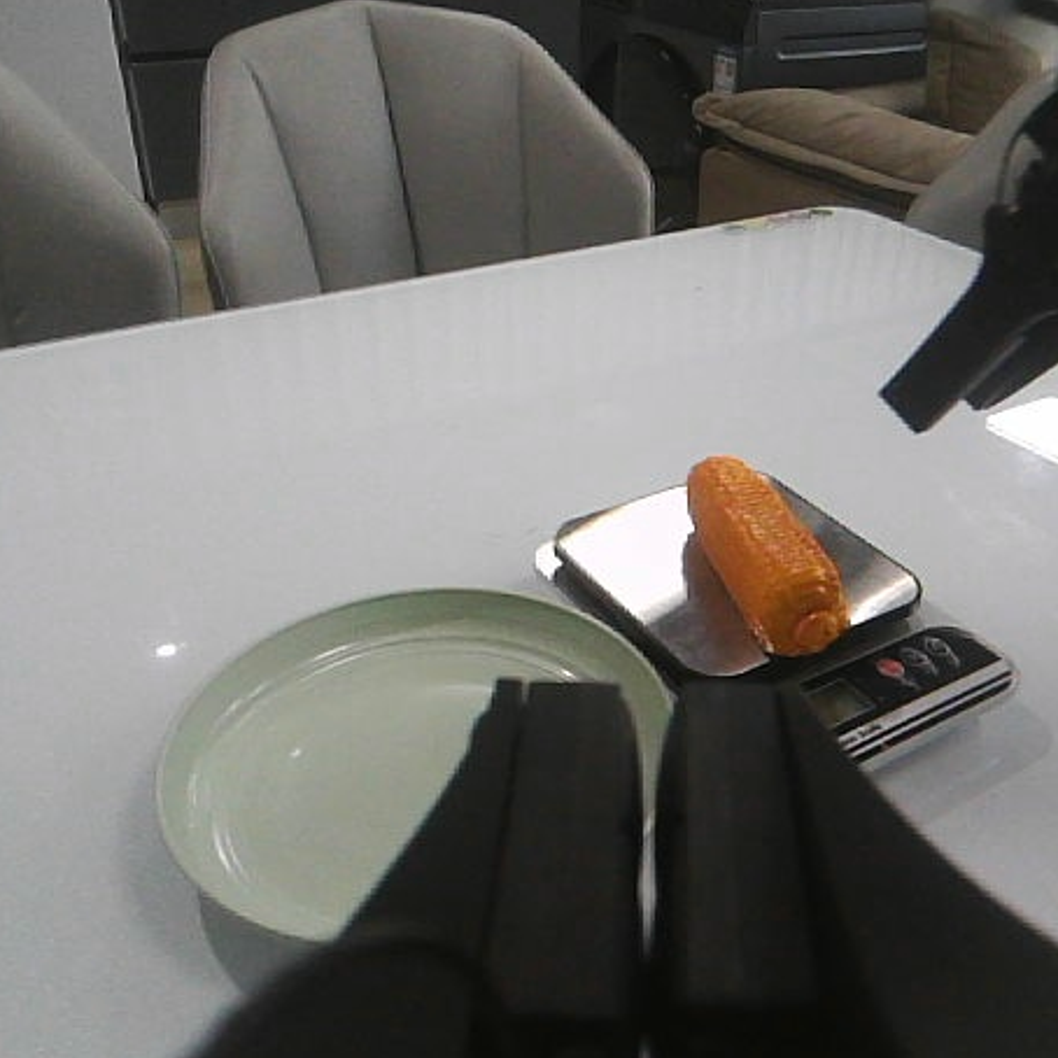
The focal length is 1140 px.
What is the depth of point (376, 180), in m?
1.232
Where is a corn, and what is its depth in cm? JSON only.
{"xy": [781, 581], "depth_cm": 47.1}
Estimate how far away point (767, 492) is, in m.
0.536
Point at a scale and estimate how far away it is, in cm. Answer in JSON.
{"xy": [907, 669], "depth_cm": 50.7}
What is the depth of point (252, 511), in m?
0.643
